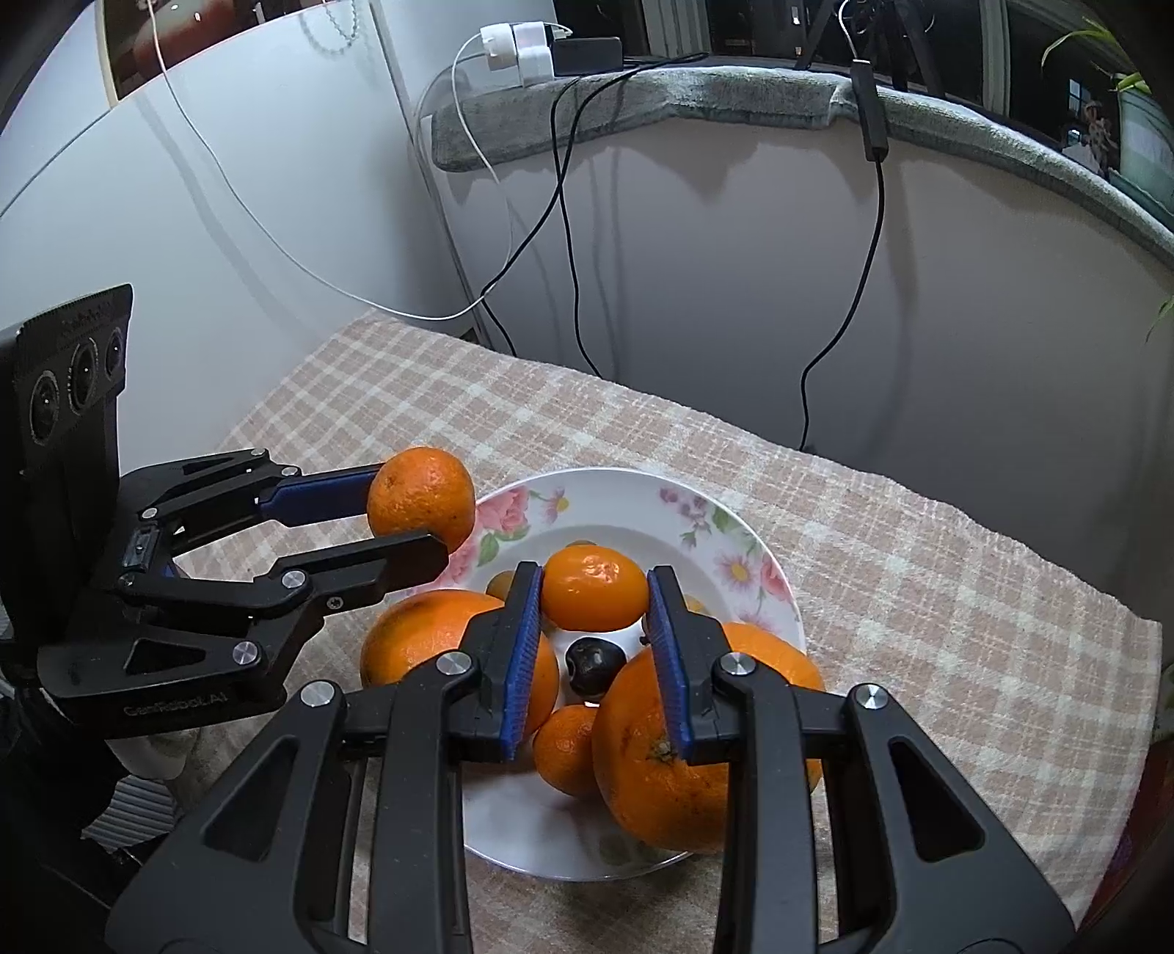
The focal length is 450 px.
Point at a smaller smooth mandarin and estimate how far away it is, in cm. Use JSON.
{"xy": [595, 599], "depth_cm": 10.8}
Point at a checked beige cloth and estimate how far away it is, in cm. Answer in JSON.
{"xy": [918, 588], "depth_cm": 17.7}
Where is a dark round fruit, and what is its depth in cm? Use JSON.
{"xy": [591, 665], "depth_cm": 16.6}
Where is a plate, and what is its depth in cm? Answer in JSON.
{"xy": [742, 544], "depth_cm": 18.1}
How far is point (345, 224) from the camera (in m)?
0.409
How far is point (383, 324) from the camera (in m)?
0.427
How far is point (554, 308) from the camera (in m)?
0.521
